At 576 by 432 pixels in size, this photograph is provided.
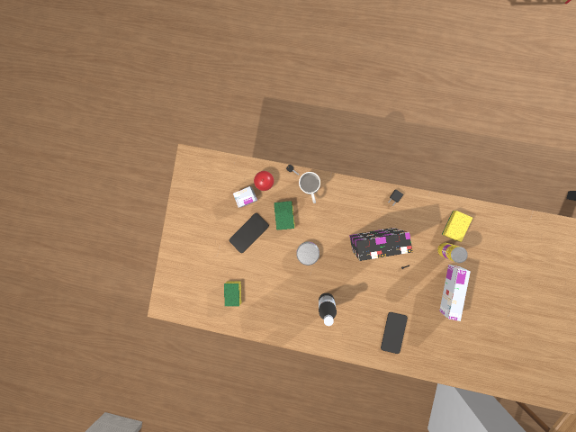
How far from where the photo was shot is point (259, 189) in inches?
49.75

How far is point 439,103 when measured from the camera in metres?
2.070

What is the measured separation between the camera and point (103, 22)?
7.289 feet

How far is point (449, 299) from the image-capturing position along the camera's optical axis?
1.203m

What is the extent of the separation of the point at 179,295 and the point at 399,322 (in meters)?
0.839

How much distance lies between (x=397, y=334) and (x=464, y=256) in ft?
1.254

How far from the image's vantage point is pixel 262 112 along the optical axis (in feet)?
7.082

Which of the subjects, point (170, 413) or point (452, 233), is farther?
point (170, 413)

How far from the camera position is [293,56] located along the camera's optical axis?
213.1cm

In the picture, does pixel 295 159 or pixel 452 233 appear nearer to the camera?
pixel 452 233

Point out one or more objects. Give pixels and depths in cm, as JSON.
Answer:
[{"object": "bottle", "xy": [327, 308], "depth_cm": 114.0}, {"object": "sponge", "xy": [457, 226], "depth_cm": 122.3}, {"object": "can", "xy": [453, 252], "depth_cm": 113.1}, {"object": "phone", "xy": [248, 233], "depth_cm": 131.1}]

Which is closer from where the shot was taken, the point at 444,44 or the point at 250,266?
the point at 250,266

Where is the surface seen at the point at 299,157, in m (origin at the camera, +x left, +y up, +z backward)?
(-0.070, 0.365, -2.149)

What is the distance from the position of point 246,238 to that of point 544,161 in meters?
1.856

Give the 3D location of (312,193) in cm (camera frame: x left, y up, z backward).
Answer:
(-8.6, 7.7, -120.6)

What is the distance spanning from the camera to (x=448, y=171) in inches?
81.86

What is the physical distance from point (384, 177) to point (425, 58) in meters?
0.742

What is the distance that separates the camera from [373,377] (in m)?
2.157
